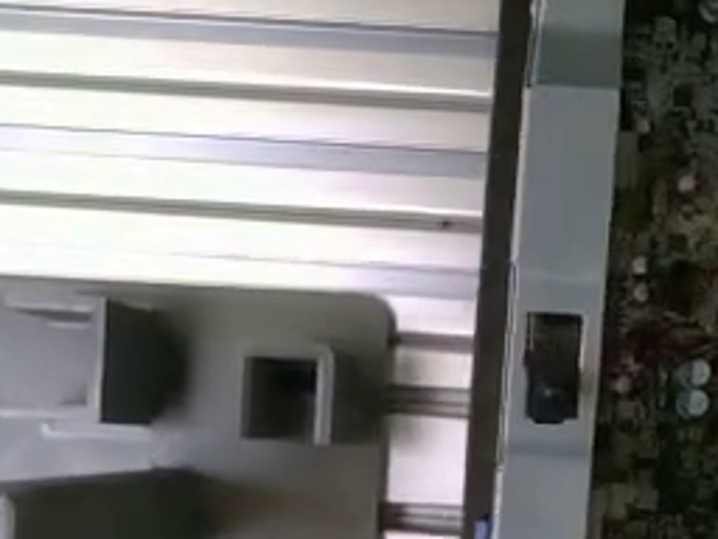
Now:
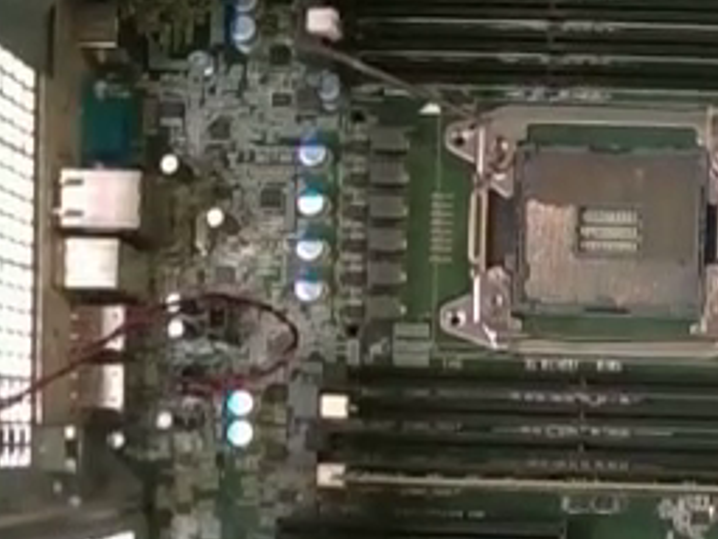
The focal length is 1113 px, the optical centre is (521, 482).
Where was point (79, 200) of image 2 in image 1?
hidden
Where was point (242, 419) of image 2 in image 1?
[699, 389]
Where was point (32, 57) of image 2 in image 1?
hidden
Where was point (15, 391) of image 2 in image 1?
hidden
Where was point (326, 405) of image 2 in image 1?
out of view
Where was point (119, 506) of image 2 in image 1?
hidden
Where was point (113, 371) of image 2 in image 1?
hidden
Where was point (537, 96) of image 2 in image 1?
out of view
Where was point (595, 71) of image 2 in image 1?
out of view
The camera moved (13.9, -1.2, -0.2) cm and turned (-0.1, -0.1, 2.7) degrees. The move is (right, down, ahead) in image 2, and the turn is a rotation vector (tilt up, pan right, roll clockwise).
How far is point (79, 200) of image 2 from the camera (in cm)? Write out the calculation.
Match in image 1: hidden, so can't triangulate
Depth by eye ≈ 31.7 cm
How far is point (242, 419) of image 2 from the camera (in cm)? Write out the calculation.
Match in image 1: (699, 389)
Lens distortion: small
Without the rotation = (699, 389) rotated by (0.1, 0.1, -2.7) degrees = (696, 379)
Disparity in x = 696 - 242 = 454 px
Pixels from centre = 696 - 521 = 175 px
Depth = (focal length · move right - pixels from centre · move ahead) / disparity = (1113 · 13.9 - 175 · (-0.2)) / 454 = (15470.7 - (-35)) / 454 = 15505.7 / 454 = 34.2 cm
